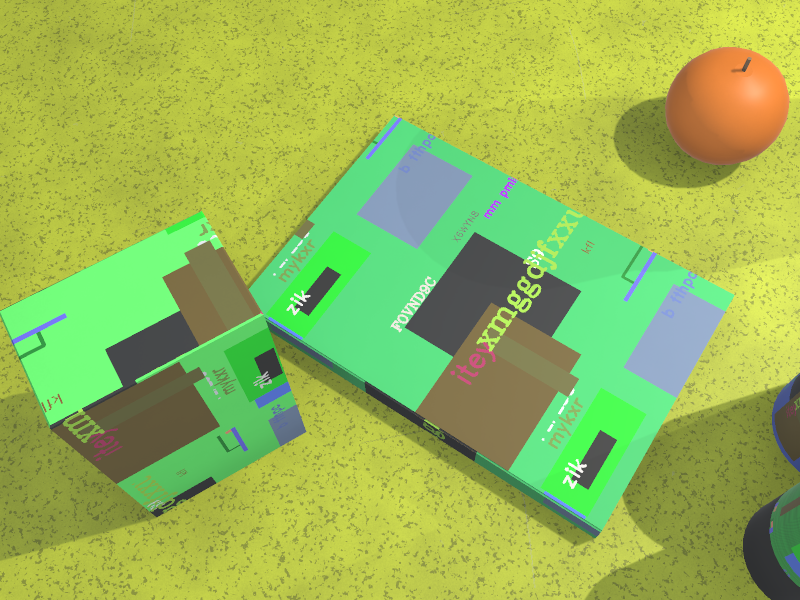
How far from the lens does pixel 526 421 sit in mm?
482

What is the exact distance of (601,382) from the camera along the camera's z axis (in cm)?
49.2

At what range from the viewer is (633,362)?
0.497 metres

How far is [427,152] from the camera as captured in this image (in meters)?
0.565

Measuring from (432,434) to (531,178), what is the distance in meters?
0.189

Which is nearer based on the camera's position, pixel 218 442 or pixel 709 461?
pixel 218 442

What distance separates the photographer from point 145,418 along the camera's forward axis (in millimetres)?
376

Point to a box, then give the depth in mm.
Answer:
(157, 366), 349 mm

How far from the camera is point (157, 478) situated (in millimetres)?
436

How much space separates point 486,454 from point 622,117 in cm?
26.5

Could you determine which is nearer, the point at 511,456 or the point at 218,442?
the point at 218,442

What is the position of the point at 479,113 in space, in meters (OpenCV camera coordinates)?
(0.055, -0.129, 0.600)

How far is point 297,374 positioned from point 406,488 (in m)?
0.094

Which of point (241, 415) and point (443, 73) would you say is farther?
point (443, 73)

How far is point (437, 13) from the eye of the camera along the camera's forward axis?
64.2 centimetres

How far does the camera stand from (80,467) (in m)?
0.493

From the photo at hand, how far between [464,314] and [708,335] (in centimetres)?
14.2

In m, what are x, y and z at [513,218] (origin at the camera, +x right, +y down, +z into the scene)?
(0.071, -0.051, 0.542)
